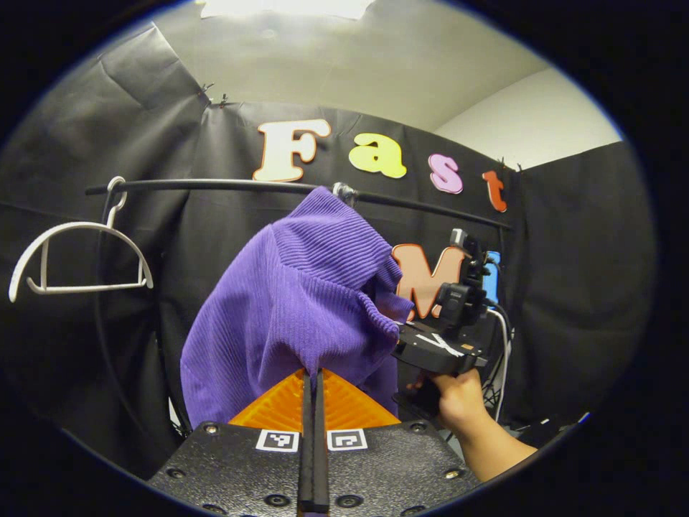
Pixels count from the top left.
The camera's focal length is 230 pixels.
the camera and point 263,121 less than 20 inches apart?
no

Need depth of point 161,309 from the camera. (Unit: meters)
about 0.485 meters

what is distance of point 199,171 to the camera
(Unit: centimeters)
about 59.1 centimeters

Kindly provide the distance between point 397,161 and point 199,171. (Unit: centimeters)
about 69.9 centimeters

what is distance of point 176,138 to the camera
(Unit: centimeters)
about 46.5 centimeters

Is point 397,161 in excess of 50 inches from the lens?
no

